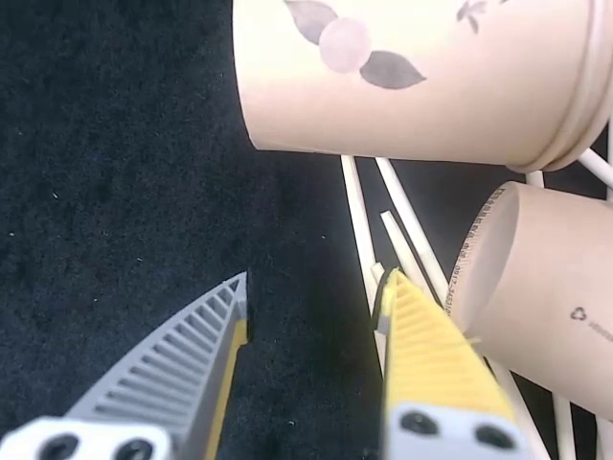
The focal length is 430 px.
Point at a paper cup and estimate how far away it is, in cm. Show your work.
Location: (531, 285)
Edges: (529, 186), (529, 378)
Size in pixels = 378 - 186 = 192 px
Actual size: about 5.2 cm
Distance from the camera = focal length * actual size / size in pixels = 430 * 5.2 / 192 = 11.6 cm
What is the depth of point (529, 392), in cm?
16.1
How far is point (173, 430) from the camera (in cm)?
7.6
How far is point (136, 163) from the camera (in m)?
0.169
